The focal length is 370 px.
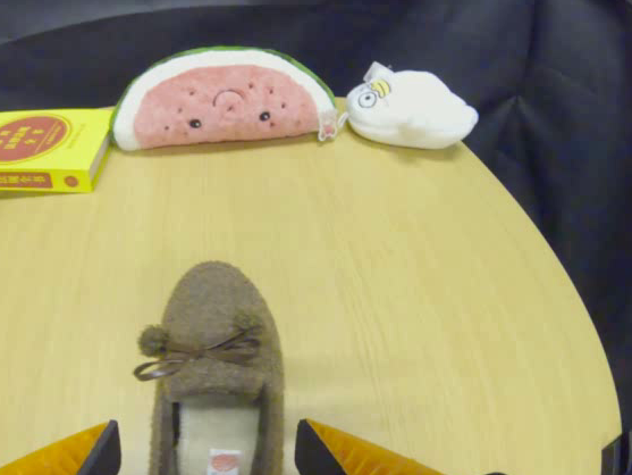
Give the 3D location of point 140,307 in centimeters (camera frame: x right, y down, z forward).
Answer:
(-14.5, 6.7, 27.5)

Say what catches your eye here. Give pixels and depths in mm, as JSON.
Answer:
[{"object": "white plush", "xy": [412, 109], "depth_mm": 492}, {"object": "watermelon plush", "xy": [225, 101], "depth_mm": 427}, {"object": "brown shoe", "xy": [213, 406], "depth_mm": 170}]

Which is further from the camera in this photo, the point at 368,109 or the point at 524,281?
the point at 368,109

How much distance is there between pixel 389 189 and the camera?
48.0cm

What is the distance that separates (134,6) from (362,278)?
2.261ft

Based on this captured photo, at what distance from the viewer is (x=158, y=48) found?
589mm

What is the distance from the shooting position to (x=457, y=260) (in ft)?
1.282

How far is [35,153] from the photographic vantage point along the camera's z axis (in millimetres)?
351

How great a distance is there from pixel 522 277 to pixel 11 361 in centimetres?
53.6

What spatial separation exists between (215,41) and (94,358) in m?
0.689

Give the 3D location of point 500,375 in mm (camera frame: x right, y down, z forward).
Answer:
(177, 131, 276)

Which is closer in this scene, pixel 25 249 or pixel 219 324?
pixel 219 324

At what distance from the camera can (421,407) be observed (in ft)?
0.798

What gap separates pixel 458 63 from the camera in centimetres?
78.9

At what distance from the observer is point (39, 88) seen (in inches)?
21.33

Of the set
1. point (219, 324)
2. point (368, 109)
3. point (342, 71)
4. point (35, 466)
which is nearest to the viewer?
point (35, 466)

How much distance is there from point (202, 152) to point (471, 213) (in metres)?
0.386

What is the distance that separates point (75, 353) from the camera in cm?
22.6
